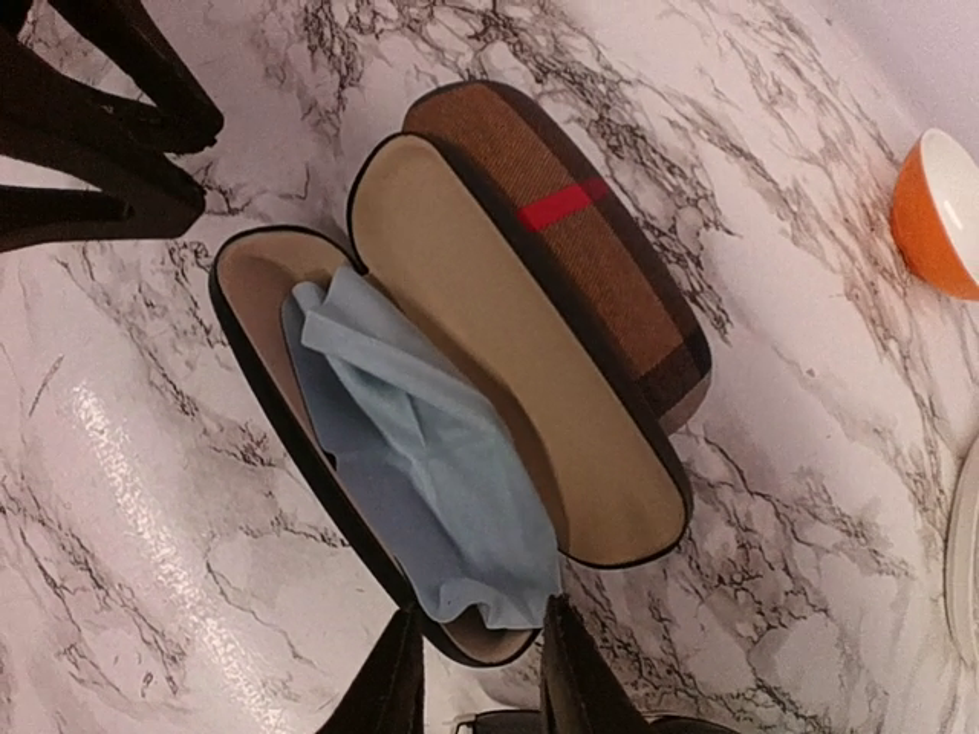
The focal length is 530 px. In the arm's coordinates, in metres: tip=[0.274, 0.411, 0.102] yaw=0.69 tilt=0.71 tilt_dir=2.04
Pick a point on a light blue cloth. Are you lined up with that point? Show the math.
Light blue cloth: pixel (430, 467)
Going straight down, the gripper lands at: (451, 587)
Gap right in the image ≈ -0.004 m
Gap up in the image ≈ 0.034 m
Image right, in the arm's axes = (cos(yaw), sin(yaw)) = (cos(0.69), sin(0.69)) = (0.771, 0.637)
Image up, in the arm's axes = (-sin(yaw), cos(yaw)) = (-0.637, 0.771)
Move = gap right × image right + gap up × image up = -0.004 × (0.771, 0.637) + 0.034 × (-0.637, 0.771) = (-0.025, 0.024) m
New position = tip + move = (0.274, 0.411) + (-0.025, 0.024) = (0.249, 0.435) m
Distance to move = √((-0.025)² + 0.024²) = 0.035 m
Lined up (within 0.02 m)? 0.035 ≥ 0.02, so no
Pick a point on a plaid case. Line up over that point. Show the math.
Plaid case: pixel (566, 222)
Going straight down, the gripper lands at: (451, 587)
Gap right in the image ≈ 0.040 m
Gap up in the image ≈ 0.115 m
Image right, in the arm's axes = (cos(yaw), sin(yaw)) = (cos(0.69), sin(0.69)) = (0.771, 0.637)
Image up, in the arm's axes = (-sin(yaw), cos(yaw)) = (-0.637, 0.771)
Move = gap right × image right + gap up × image up = 0.040 × (0.771, 0.637) + 0.115 × (-0.637, 0.771) = (-0.042, 0.114) m
New position = tip + move = (0.274, 0.411) + (-0.042, 0.114) = (0.232, 0.525) m
Distance to move = √((-0.042)² + 0.114²) = 0.121 m
Lined up already (within 0.02 m)? 0.121 ≥ 0.02, so no
